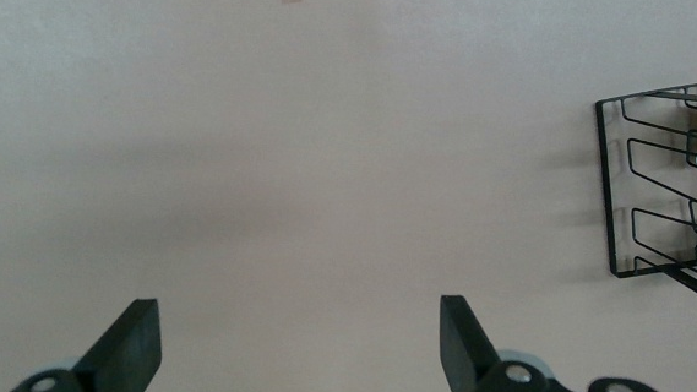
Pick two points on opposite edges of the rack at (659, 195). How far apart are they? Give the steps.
Real size ≈ 22.7 cm
Edge pixels: (657, 90), (657, 272)
Size in pixels = 272 − 90 = 182 px
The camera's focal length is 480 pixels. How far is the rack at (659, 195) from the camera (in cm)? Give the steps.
Depth = focal length × real size ÷ size in pixels = 480 × 22.7 ÷ 182 = 59.9 cm
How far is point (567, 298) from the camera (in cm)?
59.8
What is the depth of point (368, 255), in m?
0.588
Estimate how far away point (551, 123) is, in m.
0.569
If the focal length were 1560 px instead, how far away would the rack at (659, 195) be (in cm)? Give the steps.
Depth = focal length × real size ÷ size in pixels = 1560 × 22.7 ÷ 182 = 194.6 cm
